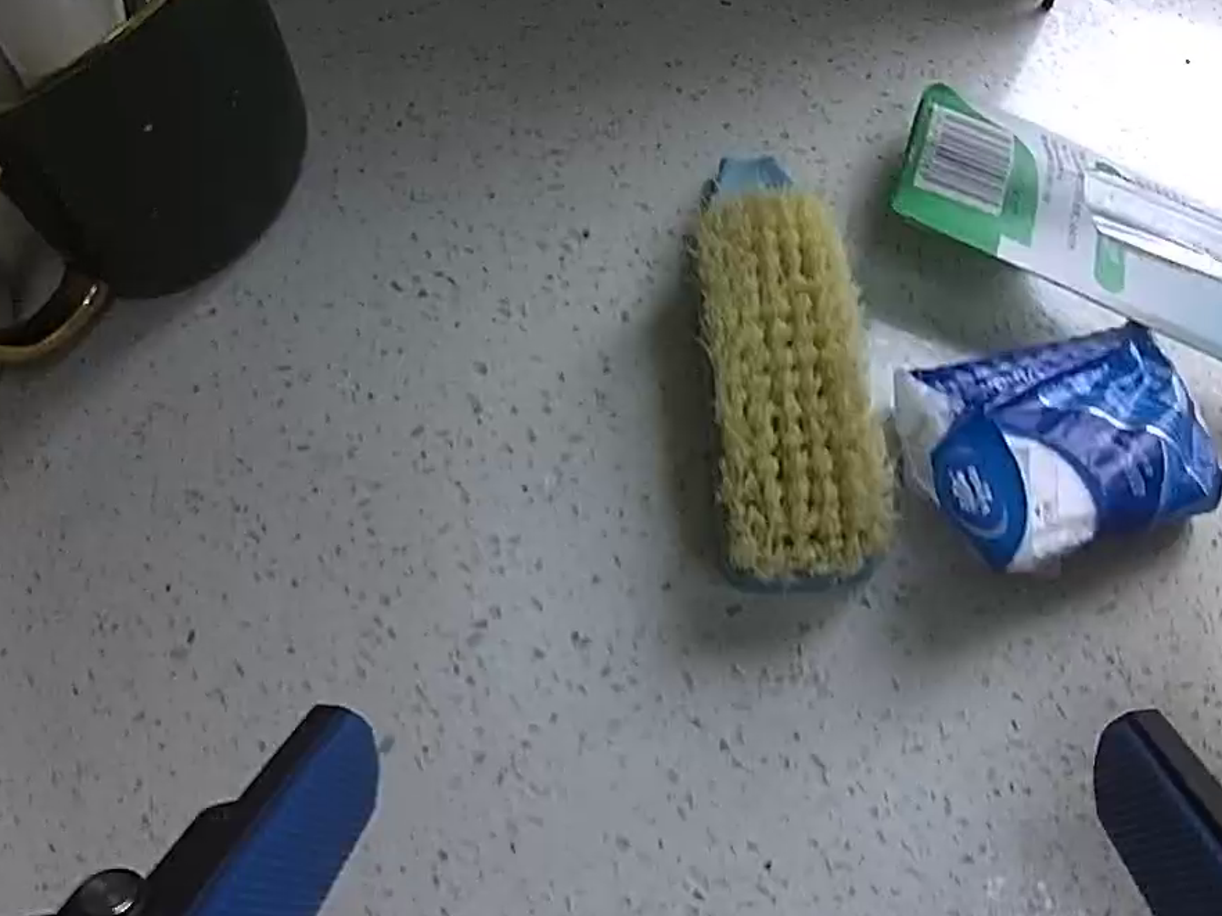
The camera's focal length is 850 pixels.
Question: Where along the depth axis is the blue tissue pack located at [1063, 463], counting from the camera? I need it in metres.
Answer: Close to 0.180 m.

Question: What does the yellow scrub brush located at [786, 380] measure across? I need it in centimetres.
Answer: About 3.5 cm across.

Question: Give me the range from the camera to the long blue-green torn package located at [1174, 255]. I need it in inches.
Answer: Roughly 8.4 in from the viewpoint.

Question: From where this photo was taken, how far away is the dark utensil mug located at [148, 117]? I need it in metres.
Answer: 0.148 m from the camera.

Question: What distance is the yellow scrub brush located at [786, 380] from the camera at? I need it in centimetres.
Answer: It's about 18.1 cm away.

